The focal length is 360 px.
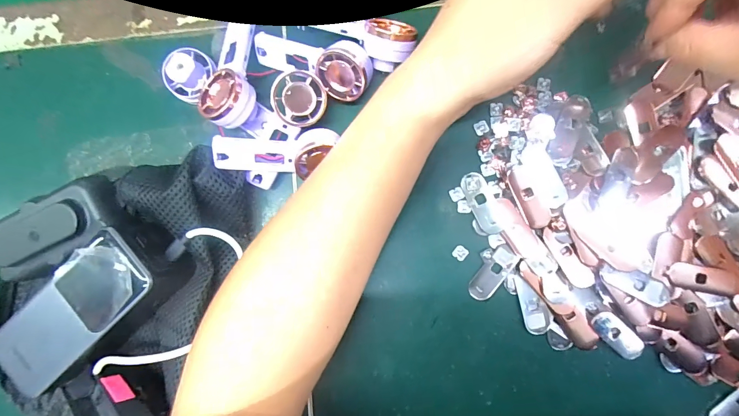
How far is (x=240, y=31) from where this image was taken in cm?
28.0

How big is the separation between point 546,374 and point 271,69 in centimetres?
32.4

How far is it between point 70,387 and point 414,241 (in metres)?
0.266

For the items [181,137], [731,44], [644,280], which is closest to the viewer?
[731,44]

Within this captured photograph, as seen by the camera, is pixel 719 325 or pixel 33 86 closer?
pixel 719 325

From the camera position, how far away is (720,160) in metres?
0.255

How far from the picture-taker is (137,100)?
30.2cm

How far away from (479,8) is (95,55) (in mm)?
315

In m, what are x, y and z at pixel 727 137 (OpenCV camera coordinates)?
(0.258, -0.051, 0.256)

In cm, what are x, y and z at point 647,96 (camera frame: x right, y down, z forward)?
(21.4, -8.5, 27.3)

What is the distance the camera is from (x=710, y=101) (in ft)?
0.857

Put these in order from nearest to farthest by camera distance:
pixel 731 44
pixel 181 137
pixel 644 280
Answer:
pixel 731 44, pixel 644 280, pixel 181 137

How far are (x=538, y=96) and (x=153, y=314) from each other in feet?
1.149

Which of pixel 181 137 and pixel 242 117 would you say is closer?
pixel 242 117

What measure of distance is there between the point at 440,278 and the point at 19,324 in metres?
0.302

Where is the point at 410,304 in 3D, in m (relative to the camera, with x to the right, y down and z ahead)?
(0.033, 0.077, 0.284)

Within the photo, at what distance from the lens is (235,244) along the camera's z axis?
26.0 centimetres

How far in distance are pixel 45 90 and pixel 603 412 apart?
1.710 feet

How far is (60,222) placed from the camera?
24.5 centimetres

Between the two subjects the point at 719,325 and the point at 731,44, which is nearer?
the point at 731,44

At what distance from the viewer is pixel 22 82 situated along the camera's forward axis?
0.303 meters

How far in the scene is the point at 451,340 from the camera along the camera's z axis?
0.927ft

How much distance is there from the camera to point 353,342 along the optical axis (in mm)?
285
